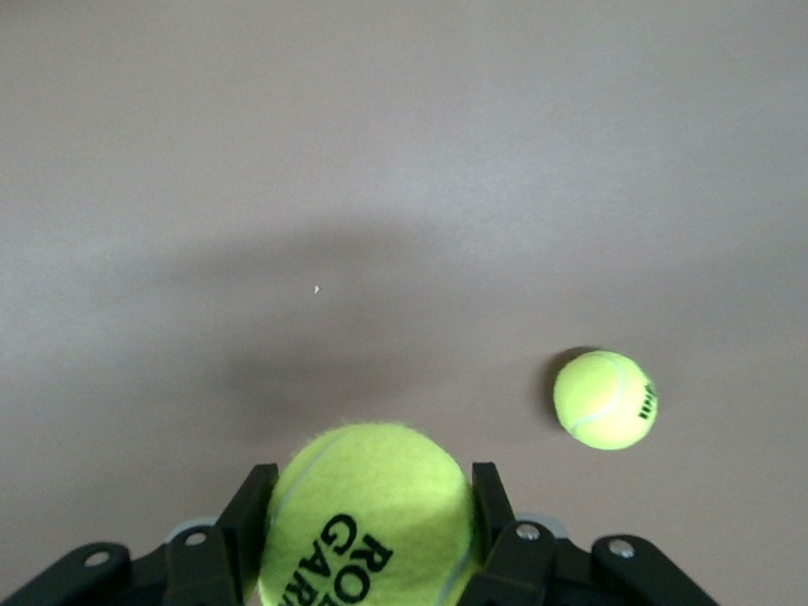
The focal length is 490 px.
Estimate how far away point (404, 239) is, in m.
0.356
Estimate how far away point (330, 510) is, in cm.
12.2
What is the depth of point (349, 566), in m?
0.115
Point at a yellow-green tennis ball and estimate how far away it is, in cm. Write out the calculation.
Position in the image: (604, 397)
Edges: (572, 434), (638, 367)
Apparent size = √((638 − 572)² + (434 − 367)²) = 94 px
Actual size ≈ 6.3 cm
Depth = focal length × actual size / apparent size = 490 × 6.3 / 94 = 32.8 cm
